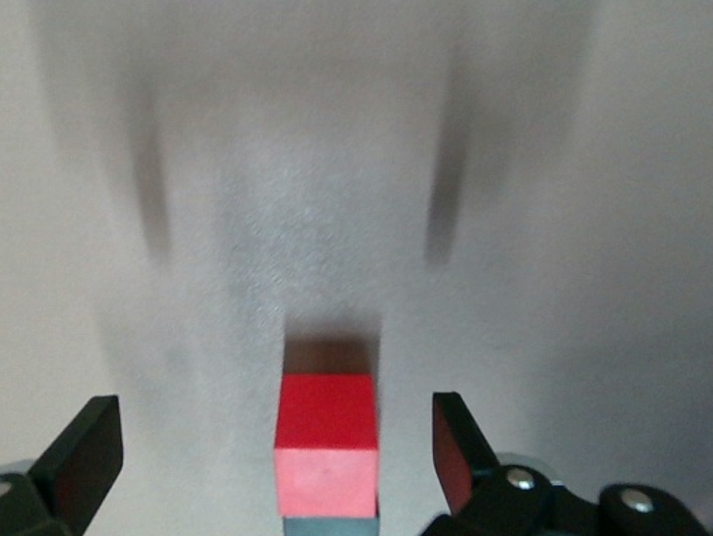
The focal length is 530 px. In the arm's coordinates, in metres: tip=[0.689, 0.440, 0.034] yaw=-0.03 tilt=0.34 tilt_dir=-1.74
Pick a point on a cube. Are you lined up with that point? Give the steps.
Cube: at (325, 430)
Spot straight below the gripper: (285, 330)
Offset right in the picture ≈ 0.015 m
Offset up in the picture ≈ -0.021 m
Picture right, in the arm's axes = (cos(yaw), sin(yaw)) = (cos(-0.03), sin(-0.03)) = (1.000, -0.030)
Picture up, in the arm's axes = (-sin(yaw), cos(yaw)) = (0.030, 1.000)
Move = offset right · picture right + offset up · picture up = 0.015 · (1.000, -0.030) + (-0.021) · (0.030, 1.000) = (0.014, -0.021) m
Goal = tip + move = (0.689, 0.440) + (0.014, -0.021) = (0.703, 0.419) m
Length of the move = √(0.014² + (-0.021)²) = 0.025 m
Lined up (within 0.02 m)? 0.025 ≥ 0.02, so no
